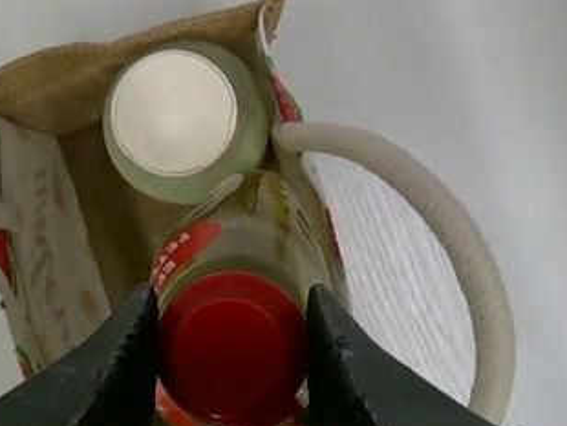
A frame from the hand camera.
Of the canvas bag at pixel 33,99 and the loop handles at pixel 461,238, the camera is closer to the loop handles.
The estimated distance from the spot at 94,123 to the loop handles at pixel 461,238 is 0.286 m.
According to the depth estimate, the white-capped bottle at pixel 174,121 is 0.262 m from the camera.
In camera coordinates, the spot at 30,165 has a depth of 0.317 m.
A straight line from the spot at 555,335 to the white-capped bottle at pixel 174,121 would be 0.282 m long.
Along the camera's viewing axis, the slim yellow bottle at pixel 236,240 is 0.152 m out.
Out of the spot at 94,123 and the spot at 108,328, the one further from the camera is the spot at 94,123.
